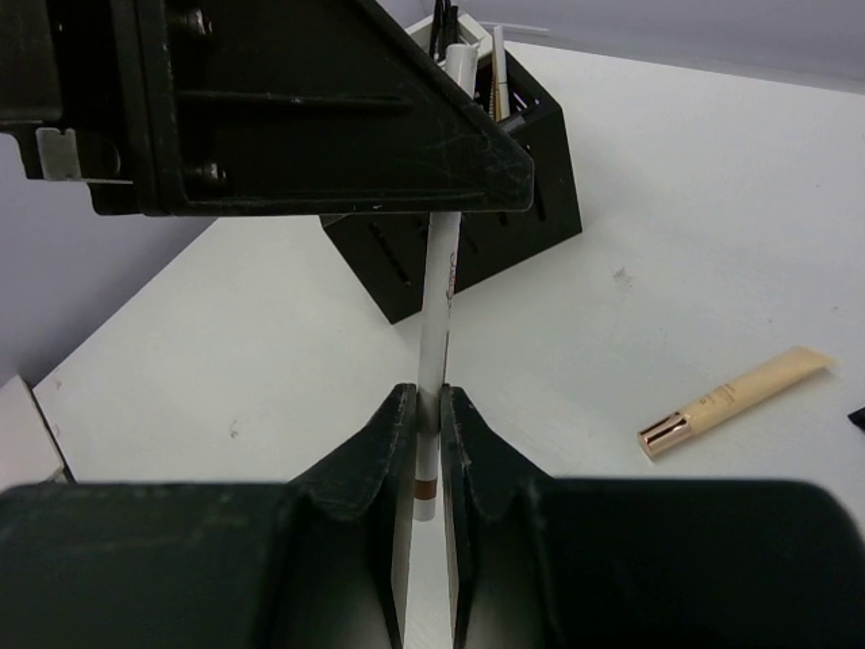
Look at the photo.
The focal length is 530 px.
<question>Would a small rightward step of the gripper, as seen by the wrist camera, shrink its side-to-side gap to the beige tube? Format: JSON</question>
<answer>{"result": "yes"}</answer>
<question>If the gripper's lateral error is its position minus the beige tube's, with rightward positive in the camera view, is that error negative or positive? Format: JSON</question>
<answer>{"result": "negative"}</answer>
